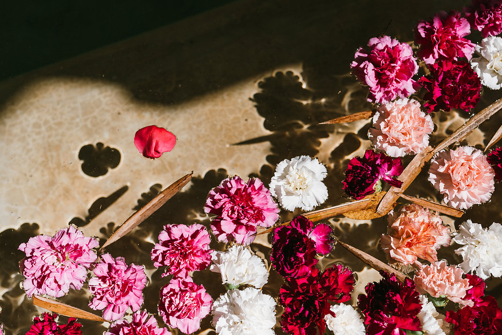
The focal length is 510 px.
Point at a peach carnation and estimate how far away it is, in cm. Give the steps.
Location: (414, 235)
Opposite edges: (380, 242), (449, 227)
Size in pixels = √((449 − 380)² + (242 − 227)²) = 71 px
Real size ≈ 5.8 cm
Distance from the camera = focal length × real size ÷ size in pixels = 510 × 5.8 ÷ 71 = 41.7 cm
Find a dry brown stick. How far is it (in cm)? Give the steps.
Location: (148, 209)
Opposite edges: (101, 248), (192, 173)
Size in pixels = √((192 − 101)² + (248 − 173)²) = 118 px
Real size ≈ 10.3 cm
Distance from the camera = focal length × real size ÷ size in pixels = 510 × 10.3 ÷ 118 = 44.5 cm
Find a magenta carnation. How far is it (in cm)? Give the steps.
Location: (57, 262)
Opposite edges: (22, 283), (96, 240)
Size in pixels = √((96 − 22)² + (283 − 240)²) = 86 px
Real size ≈ 6.9 cm
Distance from the camera = focal length × real size ÷ size in pixels = 510 × 6.9 ÷ 86 = 40.9 cm
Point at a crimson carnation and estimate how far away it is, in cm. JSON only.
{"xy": [391, 311], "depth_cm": 39.8}
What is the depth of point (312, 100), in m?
0.481
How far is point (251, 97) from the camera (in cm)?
48.1
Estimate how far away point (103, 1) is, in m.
0.511
